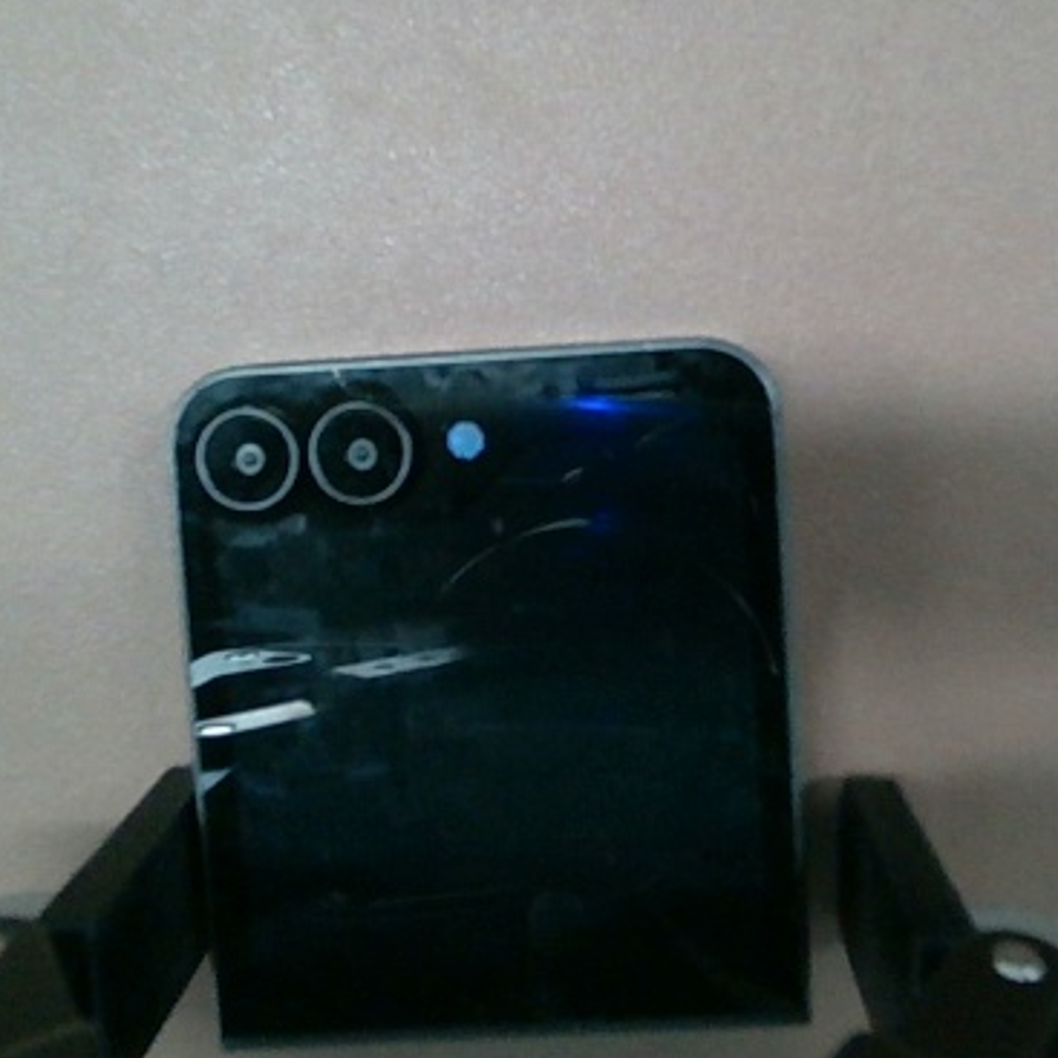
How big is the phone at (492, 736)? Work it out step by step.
Actual span ≈ 7.8 cm
Endpoints: (470, 356), (509, 1027)
Span in pixels = √((509 - 470)² + (1027 - 356)²) = 672 px
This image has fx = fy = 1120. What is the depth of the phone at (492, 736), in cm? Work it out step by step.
Distance = focal length × actual span / span in pixels = 1120 × 7.8 / 672 = 13.0 cm
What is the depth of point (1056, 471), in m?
0.14
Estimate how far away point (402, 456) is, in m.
0.13
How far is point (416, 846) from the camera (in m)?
0.13
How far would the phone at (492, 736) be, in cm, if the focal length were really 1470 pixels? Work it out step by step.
Distance = focal length × actual span / span in pixels = 1470 × 7.8 / 672 = 17.1 cm
